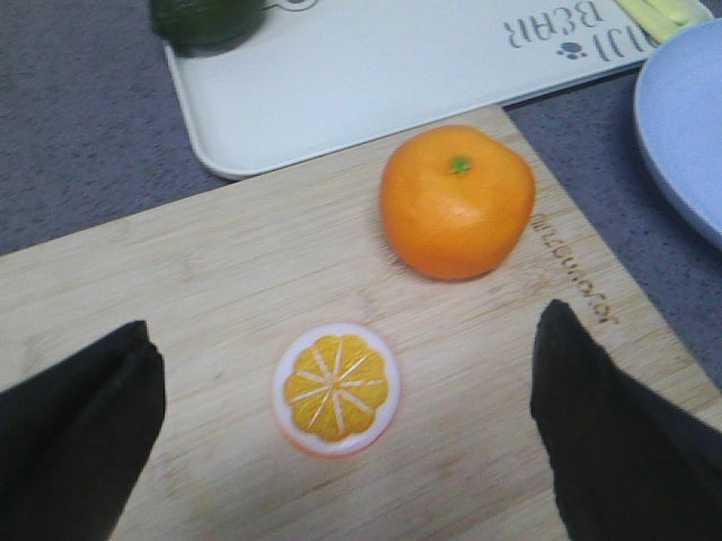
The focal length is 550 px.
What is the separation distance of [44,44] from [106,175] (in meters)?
0.145

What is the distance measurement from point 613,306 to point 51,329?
269 mm

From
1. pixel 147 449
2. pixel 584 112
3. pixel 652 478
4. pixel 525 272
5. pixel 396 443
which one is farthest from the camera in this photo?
pixel 584 112

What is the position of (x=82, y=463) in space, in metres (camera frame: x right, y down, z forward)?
(-0.038, 0.030, 0.077)

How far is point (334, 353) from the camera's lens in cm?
25.4

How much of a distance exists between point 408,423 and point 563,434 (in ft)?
0.505

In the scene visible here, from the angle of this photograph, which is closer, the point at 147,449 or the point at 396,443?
the point at 147,449

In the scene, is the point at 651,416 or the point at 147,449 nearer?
the point at 651,416

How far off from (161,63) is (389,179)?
0.223 metres

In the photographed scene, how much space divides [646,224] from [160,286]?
0.268 m

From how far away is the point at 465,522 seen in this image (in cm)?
22.1

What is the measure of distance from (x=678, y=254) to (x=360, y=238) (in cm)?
17.5

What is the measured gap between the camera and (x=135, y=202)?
0.323 metres

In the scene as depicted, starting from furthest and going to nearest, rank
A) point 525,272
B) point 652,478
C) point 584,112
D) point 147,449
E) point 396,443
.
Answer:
point 584,112, point 525,272, point 396,443, point 147,449, point 652,478

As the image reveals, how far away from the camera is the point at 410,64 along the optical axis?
0.389 metres

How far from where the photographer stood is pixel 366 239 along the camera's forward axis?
294mm

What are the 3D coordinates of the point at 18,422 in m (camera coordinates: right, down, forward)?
(-0.040, 0.021, 0.066)

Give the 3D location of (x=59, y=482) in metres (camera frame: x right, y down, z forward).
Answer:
(-0.039, 0.031, 0.072)

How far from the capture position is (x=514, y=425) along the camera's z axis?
0.241 metres

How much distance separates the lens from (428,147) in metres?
0.259

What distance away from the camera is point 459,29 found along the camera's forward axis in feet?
1.349

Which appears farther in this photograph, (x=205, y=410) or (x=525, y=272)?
(x=525, y=272)

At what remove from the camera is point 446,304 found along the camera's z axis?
0.896 ft
